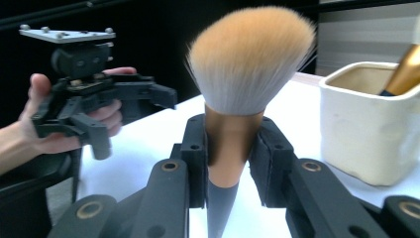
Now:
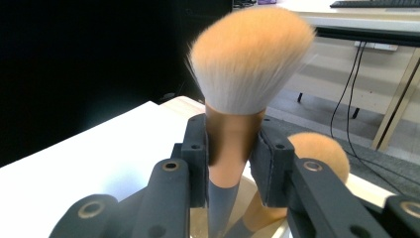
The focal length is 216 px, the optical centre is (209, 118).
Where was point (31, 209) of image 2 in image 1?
[182, 132]
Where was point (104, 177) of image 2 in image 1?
hidden
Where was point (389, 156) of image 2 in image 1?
out of view
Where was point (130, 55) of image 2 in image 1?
hidden
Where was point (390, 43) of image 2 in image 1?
out of view
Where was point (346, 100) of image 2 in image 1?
out of view
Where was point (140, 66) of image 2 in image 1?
hidden
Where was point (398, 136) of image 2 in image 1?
out of view
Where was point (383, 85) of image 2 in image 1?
out of view
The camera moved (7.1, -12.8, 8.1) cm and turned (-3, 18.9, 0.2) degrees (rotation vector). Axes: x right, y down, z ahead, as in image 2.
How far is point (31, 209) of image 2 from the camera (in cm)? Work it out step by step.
Match in image 1: (182, 132)
Lens distortion: small
Corrected for the turn = (182, 132) rotated by (3, -18.9, -0.2) degrees = (104, 122)
Disparity in y = 122 - 209 = -87 px
Pixels from centre = 122 - 118 = 4 px
Depth = (focal length × move down - pixels from centre × move ahead) / disparity = (216 × (-12.8) - 4 × 8.1) / (-87) = (-2764.8 - 32.4) / (-87) = -2797.2 / (-87) = 32.2 cm
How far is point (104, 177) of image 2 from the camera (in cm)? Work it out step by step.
Match in image 1: hidden, so can't triangulate
Estimated depth ≈ 36.2 cm
